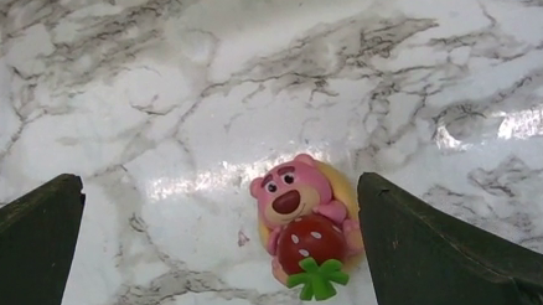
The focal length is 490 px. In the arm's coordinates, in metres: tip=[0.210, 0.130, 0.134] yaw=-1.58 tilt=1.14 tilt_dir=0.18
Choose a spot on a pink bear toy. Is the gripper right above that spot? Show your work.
Pink bear toy: at (303, 226)
Going straight down, the gripper lands at: (295, 203)
Offset right in the picture ≈ 0.007 m
Offset up in the picture ≈ -0.011 m
Picture right, in the arm's axes = (cos(yaw), sin(yaw)) = (cos(-1.58), sin(-1.58)) = (-0.009, -1.000)
Picture up, in the arm's axes = (-sin(yaw), cos(yaw)) = (1.000, -0.009)
Move = offset right × picture right + offset up × picture up = 0.007 × (-0.009, -1.000) + (-0.011) × (1.000, -0.009) = (-0.011, -0.007) m
Target = tip + move = (0.210, 0.130) + (-0.011, -0.007) = (0.199, 0.123) m
Length of the move = √((-0.011)² + (-0.007)²) = 0.013 m
Lined up (within 0.02 m)? 0.013 < 0.02, so yes
